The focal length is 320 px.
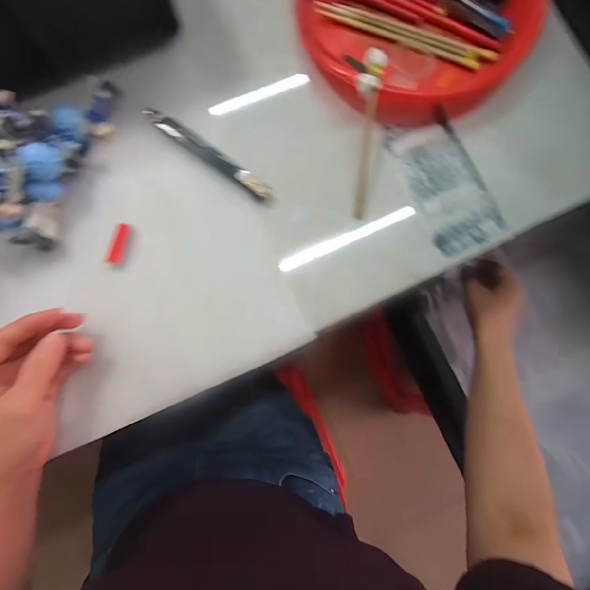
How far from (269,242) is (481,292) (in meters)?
0.287

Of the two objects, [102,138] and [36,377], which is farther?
[102,138]

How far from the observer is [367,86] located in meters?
0.290

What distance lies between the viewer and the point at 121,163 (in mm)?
301

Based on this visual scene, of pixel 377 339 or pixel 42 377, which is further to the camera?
pixel 377 339

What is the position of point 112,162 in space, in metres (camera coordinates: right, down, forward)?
(-0.172, -0.124, 0.301)

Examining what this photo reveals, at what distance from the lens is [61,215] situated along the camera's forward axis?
28.5 centimetres

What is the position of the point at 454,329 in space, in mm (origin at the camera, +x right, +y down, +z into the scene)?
(258, 56, 516)

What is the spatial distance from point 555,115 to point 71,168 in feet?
1.576

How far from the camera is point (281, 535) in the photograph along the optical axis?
0.280m

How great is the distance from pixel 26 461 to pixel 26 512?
0.149 ft

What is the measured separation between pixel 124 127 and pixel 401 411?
0.932 meters

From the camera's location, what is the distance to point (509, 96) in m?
0.342

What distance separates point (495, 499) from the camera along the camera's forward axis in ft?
1.088

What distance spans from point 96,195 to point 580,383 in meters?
0.747

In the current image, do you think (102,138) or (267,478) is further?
(267,478)

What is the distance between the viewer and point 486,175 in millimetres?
337

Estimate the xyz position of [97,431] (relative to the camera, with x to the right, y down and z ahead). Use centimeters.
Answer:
(-16.1, 11.1, 26.1)

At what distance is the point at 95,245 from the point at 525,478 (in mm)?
462

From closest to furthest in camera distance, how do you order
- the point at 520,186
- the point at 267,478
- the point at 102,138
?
the point at 102,138
the point at 520,186
the point at 267,478

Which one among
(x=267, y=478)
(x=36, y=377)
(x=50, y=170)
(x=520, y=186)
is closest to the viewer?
(x=36, y=377)

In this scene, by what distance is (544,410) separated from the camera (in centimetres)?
51.8

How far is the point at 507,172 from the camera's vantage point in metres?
0.335
